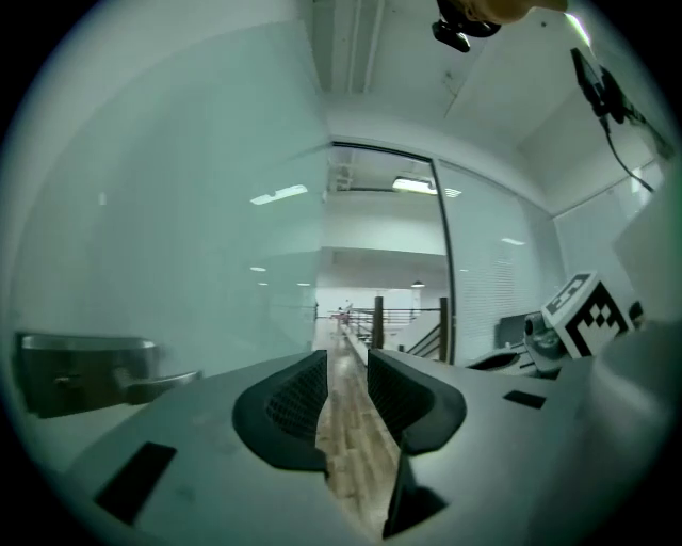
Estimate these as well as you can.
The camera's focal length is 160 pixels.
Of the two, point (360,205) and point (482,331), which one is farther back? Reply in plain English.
Depth comparison of point (360,205) and point (482,331): the farther is point (360,205).
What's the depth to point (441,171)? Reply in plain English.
Seen from the camera, point (441,171) lies at a depth of 1.098 meters.
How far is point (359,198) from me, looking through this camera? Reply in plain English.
From the lens, point (359,198) is about 2.985 meters away.
